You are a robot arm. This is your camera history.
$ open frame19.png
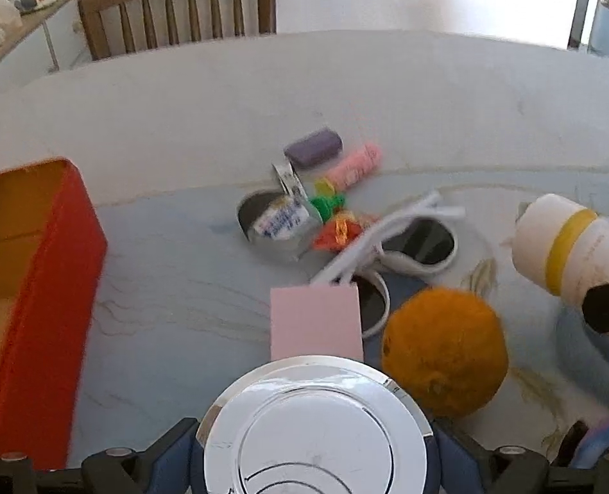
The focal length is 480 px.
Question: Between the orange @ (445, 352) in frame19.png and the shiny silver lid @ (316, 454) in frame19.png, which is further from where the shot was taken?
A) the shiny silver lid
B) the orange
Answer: B) the orange

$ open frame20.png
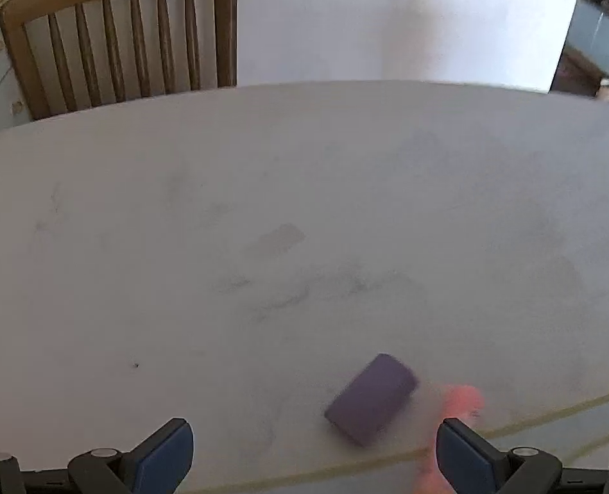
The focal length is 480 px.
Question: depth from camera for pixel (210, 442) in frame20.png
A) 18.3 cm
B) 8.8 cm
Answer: A) 18.3 cm

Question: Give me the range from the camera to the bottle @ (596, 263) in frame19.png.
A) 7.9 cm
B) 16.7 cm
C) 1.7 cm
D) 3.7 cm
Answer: B) 16.7 cm

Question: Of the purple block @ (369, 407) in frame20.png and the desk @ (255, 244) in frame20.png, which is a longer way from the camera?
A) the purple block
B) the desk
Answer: B) the desk

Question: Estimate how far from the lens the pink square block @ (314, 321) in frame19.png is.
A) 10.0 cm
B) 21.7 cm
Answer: B) 21.7 cm

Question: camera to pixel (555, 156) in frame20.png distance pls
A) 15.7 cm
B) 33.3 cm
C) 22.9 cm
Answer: B) 33.3 cm

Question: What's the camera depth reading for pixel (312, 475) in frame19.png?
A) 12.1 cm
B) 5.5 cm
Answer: A) 12.1 cm

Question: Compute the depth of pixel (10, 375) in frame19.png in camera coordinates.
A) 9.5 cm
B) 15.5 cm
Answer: B) 15.5 cm

